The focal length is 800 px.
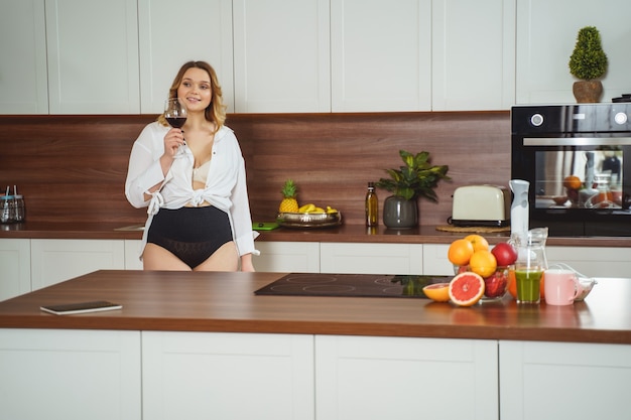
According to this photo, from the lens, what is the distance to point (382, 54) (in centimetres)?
411

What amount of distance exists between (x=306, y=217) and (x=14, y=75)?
179 cm

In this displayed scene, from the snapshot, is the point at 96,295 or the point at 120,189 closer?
the point at 96,295

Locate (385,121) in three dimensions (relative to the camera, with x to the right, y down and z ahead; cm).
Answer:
(40, -50, 456)

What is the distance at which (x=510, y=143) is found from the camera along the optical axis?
4445mm

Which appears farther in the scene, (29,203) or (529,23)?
(29,203)

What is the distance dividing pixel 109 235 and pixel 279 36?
1.35 metres

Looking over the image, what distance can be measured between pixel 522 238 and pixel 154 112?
266 centimetres

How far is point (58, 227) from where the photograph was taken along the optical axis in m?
4.39

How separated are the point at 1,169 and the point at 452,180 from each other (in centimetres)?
273

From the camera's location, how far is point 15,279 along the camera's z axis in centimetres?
425

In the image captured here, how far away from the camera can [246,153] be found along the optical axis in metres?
4.71

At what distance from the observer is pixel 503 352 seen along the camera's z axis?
187cm

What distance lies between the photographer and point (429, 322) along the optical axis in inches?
74.3

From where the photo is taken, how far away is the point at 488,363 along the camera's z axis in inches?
74.2

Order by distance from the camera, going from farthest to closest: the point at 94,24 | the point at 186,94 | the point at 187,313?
1. the point at 94,24
2. the point at 186,94
3. the point at 187,313

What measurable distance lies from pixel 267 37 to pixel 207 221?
1.21m

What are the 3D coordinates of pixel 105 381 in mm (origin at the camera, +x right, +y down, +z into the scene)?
(-538, 439, 2059)

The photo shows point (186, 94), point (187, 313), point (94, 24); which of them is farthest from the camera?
point (94, 24)

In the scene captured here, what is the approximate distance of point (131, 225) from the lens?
474 cm

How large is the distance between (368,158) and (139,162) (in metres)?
1.53

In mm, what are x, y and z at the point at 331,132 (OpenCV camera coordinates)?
(90, -447, 4633)

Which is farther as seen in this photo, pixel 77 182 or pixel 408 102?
pixel 77 182
